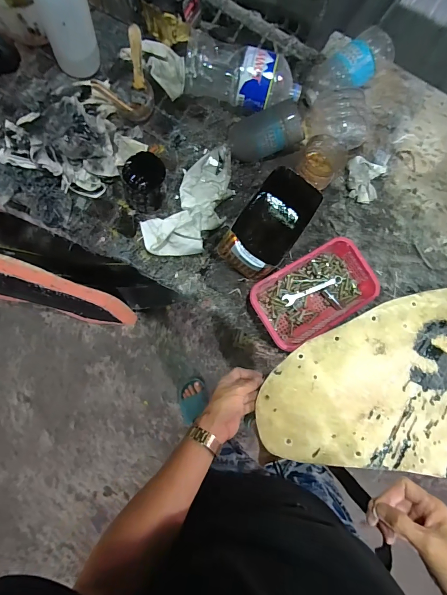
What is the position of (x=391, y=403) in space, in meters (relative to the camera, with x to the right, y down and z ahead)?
(0.262, 0.165, 0.509)

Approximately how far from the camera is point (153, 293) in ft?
4.36

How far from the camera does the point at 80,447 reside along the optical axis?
4.155 feet

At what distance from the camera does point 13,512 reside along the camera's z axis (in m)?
1.25

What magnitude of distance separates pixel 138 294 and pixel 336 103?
945mm

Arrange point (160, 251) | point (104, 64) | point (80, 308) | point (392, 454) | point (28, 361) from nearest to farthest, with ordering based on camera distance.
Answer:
point (392, 454) → point (160, 251) → point (104, 64) → point (80, 308) → point (28, 361)

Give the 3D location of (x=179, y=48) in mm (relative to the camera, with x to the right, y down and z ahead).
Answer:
(-91, -518, 678)

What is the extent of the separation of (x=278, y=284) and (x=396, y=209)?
1.042ft

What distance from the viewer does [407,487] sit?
0.39m

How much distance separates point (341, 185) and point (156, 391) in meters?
1.03

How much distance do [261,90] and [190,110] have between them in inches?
6.18

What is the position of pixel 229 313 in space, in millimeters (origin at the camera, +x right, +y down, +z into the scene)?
(11, 29, 616)

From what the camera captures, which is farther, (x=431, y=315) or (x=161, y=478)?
(x=431, y=315)

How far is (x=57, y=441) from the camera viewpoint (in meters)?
1.27

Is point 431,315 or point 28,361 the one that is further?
point 28,361

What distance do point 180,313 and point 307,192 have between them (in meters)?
0.90

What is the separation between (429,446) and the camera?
0.51 metres

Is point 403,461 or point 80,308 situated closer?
point 403,461

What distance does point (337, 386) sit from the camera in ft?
1.69

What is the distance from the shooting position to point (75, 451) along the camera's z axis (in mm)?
1263

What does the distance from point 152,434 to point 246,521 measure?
1.05 meters

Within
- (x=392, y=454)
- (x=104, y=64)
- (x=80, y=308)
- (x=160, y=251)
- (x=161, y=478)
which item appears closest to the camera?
(x=161, y=478)

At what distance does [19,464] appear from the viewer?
4.148 feet
